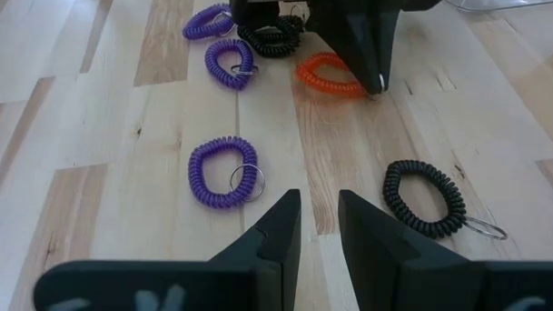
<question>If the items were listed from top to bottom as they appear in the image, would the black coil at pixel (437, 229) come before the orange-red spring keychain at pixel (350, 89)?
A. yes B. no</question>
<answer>B</answer>
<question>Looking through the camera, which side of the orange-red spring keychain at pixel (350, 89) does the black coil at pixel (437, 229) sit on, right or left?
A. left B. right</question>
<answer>B</answer>
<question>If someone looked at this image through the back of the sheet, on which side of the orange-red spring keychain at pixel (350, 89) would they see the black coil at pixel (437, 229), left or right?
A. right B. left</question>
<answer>B</answer>
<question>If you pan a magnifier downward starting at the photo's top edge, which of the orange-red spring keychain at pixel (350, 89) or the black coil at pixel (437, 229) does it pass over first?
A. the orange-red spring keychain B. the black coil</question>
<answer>A</answer>
